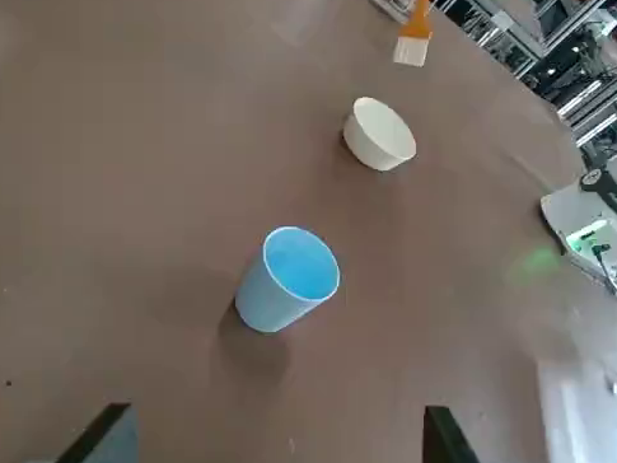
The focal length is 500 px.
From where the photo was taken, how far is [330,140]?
0.723m

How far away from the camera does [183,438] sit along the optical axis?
0.372m

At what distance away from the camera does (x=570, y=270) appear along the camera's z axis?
3.099 ft

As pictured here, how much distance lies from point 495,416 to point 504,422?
1.5 cm

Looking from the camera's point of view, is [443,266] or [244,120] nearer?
[244,120]

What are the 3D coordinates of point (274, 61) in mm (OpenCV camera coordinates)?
(-52, -257, 758)

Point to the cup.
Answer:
(284,277)

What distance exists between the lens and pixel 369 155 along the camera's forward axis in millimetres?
718

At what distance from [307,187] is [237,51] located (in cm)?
24.2

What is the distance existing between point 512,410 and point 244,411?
1.239ft

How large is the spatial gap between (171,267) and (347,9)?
79.7cm

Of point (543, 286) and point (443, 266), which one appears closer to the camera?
point (443, 266)

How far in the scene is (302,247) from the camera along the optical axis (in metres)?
0.454

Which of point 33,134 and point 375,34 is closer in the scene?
point 33,134

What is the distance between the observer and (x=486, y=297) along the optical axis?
72.4 centimetres

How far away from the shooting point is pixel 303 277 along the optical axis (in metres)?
0.460

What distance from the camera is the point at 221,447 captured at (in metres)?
0.384

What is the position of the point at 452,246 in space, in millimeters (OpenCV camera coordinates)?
(218, 23, 750)
